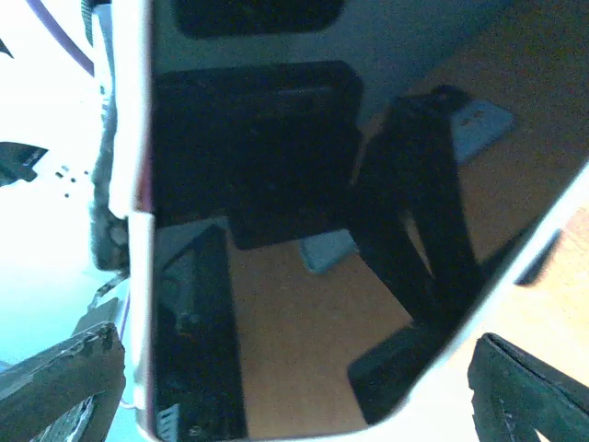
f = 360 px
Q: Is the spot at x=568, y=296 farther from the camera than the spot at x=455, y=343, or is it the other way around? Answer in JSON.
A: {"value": "spot at x=568, y=296"}
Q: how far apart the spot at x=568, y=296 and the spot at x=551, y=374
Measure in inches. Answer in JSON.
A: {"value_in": 11.9}
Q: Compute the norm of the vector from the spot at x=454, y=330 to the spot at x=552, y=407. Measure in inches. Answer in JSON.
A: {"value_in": 1.0}
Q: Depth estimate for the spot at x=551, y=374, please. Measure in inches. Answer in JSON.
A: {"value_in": 2.8}
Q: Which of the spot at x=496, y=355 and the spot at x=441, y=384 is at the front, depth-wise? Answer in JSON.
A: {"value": "spot at x=496, y=355"}
